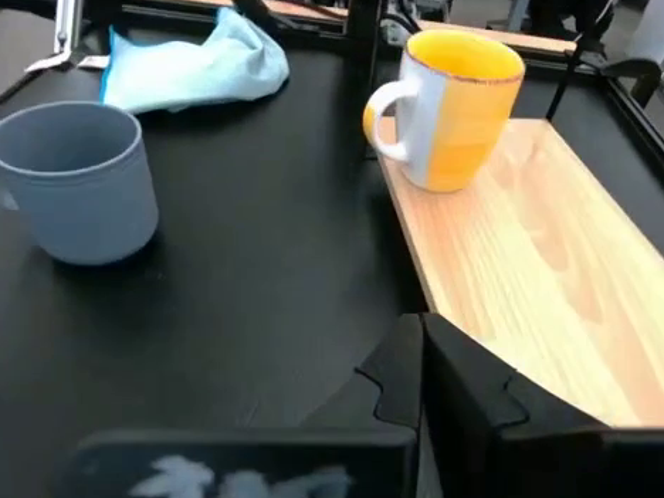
From the camera's viewpoint, the closer of the surface at 21,36 and the surface at 358,284 is the surface at 358,284.
The straight-line distance between the surface at 358,284 and the surface at 258,424 is 132 mm.
The distance from the camera to the surface at 258,424 is 278 mm.
Measured in 3D, the distance from the surface at 101,318 to the surface at 212,284 is 75 mm.
From where the picture was taken, the surface at 64,231 is about 321 mm away.
